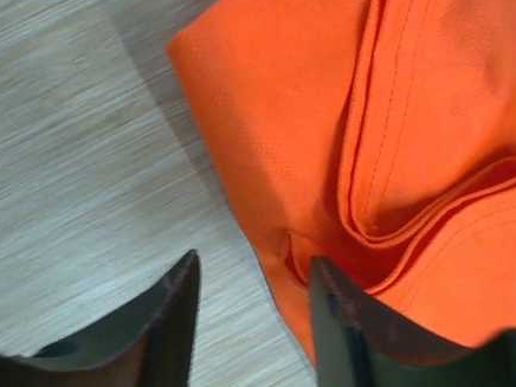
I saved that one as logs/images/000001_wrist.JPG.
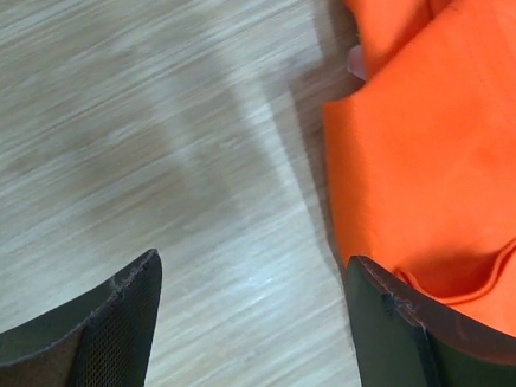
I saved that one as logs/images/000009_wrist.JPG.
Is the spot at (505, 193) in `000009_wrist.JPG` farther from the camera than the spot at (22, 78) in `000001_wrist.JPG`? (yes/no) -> yes
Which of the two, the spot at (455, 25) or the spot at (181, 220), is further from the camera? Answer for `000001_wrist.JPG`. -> spot at (181, 220)
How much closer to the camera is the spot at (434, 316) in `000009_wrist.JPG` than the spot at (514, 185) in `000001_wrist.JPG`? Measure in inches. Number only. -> 3.2
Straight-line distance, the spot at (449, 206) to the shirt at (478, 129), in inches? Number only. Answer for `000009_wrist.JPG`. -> 1.3
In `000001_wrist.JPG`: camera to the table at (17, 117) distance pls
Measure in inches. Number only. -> 6.4
